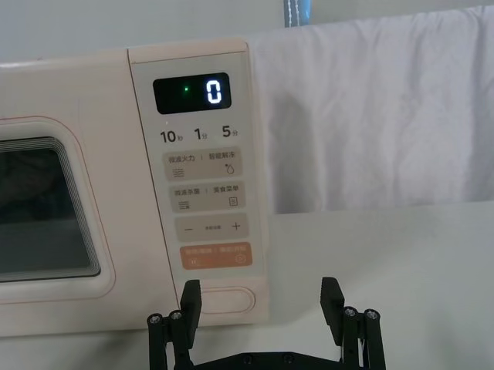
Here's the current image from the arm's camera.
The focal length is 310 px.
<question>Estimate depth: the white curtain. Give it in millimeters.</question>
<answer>approx. 534 millimeters</answer>
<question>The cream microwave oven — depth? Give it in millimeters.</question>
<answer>approx. 231 millimeters</answer>
